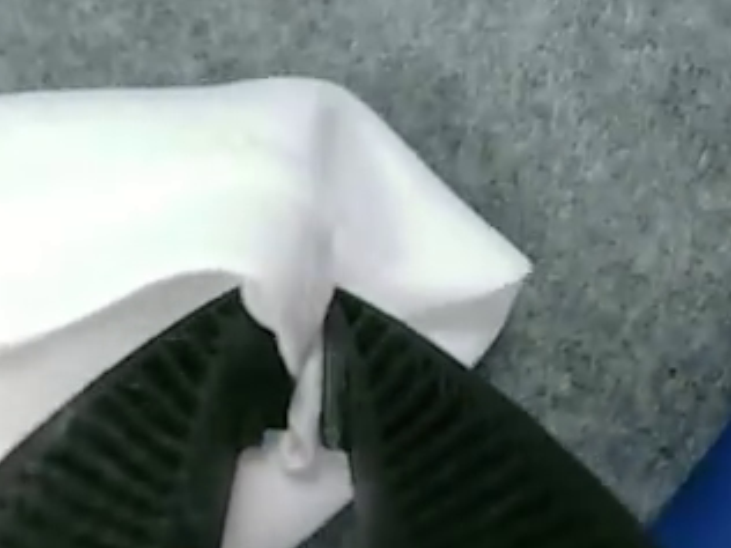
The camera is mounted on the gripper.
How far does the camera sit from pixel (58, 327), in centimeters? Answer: About 12.9 centimeters.
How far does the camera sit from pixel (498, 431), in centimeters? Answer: About 10.8 centimeters.
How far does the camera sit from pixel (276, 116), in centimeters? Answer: About 13.6 centimeters.
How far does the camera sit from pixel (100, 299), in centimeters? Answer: About 13.0 centimeters.
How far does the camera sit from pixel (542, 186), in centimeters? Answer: About 15.2 centimeters.
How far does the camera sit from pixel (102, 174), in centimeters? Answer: About 13.2 centimeters.
